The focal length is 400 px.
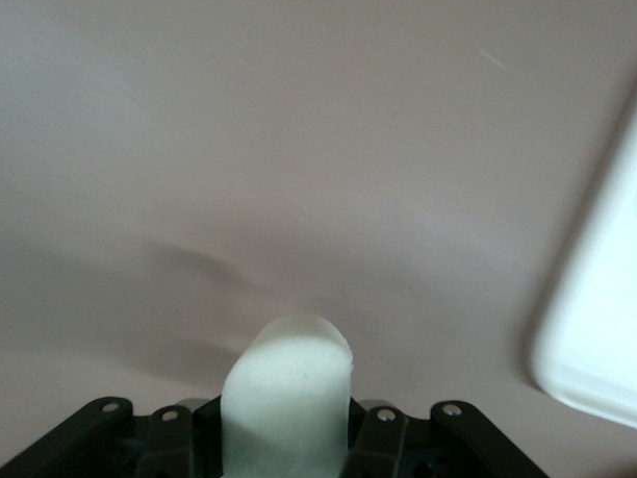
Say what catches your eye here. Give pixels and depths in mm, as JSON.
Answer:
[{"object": "cream-white bun", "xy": [288, 397], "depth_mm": 107}, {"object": "tray", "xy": [606, 323], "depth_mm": 246}]

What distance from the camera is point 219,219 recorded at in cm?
19.3

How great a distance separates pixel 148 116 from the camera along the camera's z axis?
180mm

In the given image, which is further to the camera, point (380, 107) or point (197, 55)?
point (380, 107)

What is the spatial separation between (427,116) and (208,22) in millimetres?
114

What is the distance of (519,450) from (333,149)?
0.148m

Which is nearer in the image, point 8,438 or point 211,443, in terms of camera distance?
point 211,443

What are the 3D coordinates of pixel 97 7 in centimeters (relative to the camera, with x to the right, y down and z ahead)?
(-9.3, -9.8, 17.0)

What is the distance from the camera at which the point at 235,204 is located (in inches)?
7.63

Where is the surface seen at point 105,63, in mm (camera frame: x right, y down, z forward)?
(-92, -76, 174)

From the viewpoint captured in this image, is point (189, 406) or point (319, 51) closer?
point (189, 406)

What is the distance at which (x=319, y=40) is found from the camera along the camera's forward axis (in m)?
0.191

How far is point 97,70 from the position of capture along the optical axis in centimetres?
17.3

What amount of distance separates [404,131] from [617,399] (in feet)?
0.732

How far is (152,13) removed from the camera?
6.88 inches

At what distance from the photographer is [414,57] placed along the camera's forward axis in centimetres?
20.3

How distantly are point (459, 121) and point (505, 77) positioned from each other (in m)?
0.035

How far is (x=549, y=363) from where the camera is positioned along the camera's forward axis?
24.3cm
